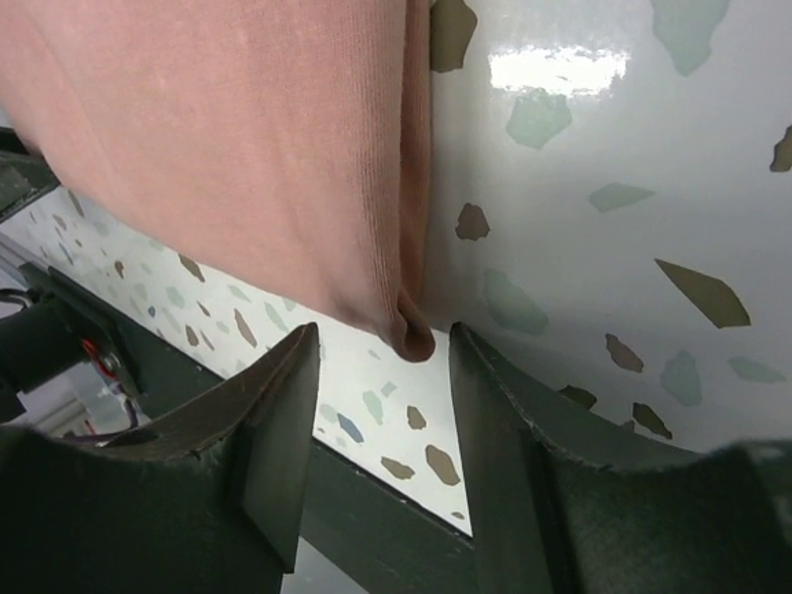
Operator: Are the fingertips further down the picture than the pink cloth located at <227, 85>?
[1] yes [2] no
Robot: 1
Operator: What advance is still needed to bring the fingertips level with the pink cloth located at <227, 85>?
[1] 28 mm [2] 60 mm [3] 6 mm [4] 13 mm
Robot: 1
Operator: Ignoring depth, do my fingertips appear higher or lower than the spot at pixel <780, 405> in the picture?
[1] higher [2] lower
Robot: 1
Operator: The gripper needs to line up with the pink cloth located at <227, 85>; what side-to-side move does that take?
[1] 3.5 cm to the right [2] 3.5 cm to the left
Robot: 2
